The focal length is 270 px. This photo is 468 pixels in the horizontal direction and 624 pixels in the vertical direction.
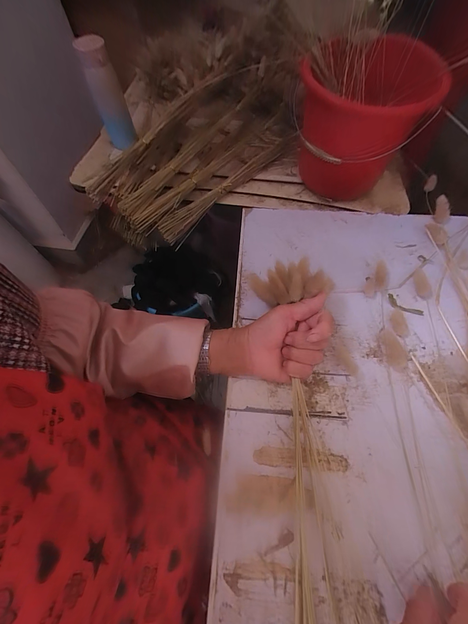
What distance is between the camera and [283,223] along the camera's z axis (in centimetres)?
47.4

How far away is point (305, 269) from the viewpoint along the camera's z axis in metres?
0.31

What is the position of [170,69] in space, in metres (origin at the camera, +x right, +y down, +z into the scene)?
(-0.156, -0.597, 0.657)

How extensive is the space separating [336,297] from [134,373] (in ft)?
0.97

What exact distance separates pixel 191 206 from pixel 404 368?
1.554 ft

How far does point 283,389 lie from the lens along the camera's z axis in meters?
0.33

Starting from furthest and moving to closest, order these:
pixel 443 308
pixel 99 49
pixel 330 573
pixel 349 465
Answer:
1. pixel 99 49
2. pixel 443 308
3. pixel 349 465
4. pixel 330 573

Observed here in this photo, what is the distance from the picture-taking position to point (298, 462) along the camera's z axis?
0.958 feet

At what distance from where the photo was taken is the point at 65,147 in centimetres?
71.0

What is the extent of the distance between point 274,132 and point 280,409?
0.68 metres

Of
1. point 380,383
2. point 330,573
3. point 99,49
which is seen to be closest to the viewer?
point 330,573

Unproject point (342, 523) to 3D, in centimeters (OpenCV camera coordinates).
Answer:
(10.8, 21.1, 26.5)

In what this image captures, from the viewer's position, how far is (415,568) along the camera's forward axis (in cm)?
24.6

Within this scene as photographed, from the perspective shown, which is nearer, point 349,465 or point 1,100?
point 349,465

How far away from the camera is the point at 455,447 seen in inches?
11.68

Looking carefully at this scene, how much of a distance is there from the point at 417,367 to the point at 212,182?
0.54 meters

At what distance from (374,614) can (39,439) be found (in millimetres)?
312

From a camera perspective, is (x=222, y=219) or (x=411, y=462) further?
(x=222, y=219)

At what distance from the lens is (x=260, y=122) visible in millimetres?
681

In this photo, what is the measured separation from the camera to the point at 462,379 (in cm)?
33.3

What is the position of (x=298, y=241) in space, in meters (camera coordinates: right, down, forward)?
(0.109, -0.120, 0.453)

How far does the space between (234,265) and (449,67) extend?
2.578 feet
